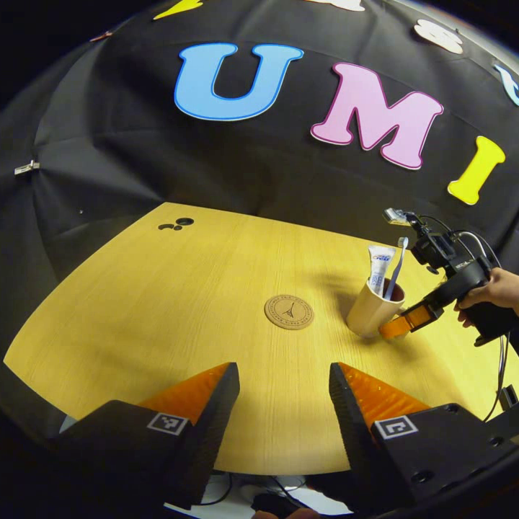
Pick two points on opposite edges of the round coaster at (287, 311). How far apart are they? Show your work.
Actual size ≈ 8.8 cm
Edge pixels: (267, 301), (310, 322)
Size in pixels = √((310 − 267)² + (322 − 301)²) = 48 px
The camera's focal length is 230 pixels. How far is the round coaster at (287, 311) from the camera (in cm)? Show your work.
Depth = focal length × actual size ÷ size in pixels = 230 × 8.8 ÷ 48 = 42.2 cm
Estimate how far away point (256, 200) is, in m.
0.70
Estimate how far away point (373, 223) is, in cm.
74.4
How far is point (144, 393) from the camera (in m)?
0.21
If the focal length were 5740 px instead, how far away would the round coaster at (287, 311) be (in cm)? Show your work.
Depth = focal length × actual size ÷ size in pixels = 5740 × 8.8 ÷ 48 = 1052.3 cm
